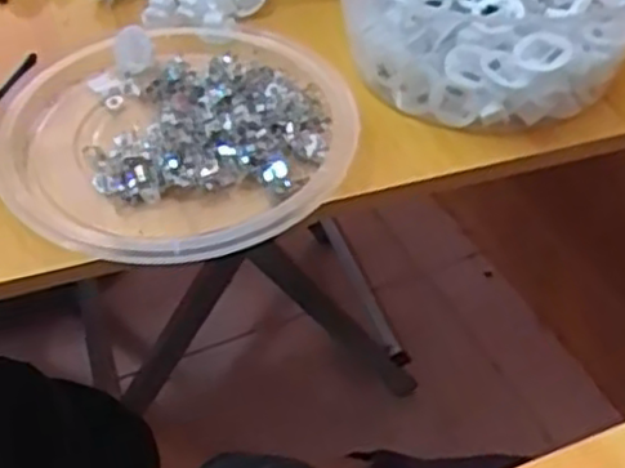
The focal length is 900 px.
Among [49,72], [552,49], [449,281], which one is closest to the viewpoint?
[552,49]

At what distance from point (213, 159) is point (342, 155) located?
3.23 inches

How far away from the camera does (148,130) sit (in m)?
0.600

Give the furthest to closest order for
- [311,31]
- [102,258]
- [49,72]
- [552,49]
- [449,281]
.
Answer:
[449,281] > [311,31] > [49,72] > [552,49] > [102,258]

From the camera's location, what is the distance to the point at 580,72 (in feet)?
1.942

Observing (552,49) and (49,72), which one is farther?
(49,72)

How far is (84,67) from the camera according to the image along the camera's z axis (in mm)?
646

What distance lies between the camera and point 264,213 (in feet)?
1.782

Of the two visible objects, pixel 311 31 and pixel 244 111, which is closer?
pixel 244 111

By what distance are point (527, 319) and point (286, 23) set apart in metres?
0.659

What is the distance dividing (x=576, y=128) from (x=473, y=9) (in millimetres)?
108

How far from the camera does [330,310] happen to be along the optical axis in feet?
3.156

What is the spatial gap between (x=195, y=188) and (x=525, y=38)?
23.9 cm

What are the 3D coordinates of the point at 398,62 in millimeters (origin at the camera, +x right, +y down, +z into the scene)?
(57, -116, 622)

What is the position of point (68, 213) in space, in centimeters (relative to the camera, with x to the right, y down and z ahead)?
(-15.2, -1.3, 54.8)

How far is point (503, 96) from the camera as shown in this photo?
23.32 inches

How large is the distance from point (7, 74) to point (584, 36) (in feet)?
1.335

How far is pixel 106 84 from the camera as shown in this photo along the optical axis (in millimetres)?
638

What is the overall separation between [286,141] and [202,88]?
0.084 m

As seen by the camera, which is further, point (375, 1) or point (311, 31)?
point (311, 31)

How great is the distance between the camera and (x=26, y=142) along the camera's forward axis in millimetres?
611

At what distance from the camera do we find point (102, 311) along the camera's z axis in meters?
1.142

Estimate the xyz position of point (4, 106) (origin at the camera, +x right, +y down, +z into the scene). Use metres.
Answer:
(-0.224, -0.093, 0.634)
